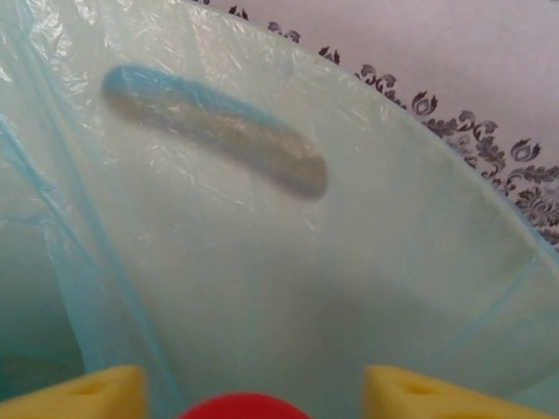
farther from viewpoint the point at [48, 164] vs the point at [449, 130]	point at [449, 130]
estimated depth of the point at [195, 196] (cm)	17.7
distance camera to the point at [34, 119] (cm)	16.0
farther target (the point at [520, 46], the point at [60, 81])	point at [520, 46]
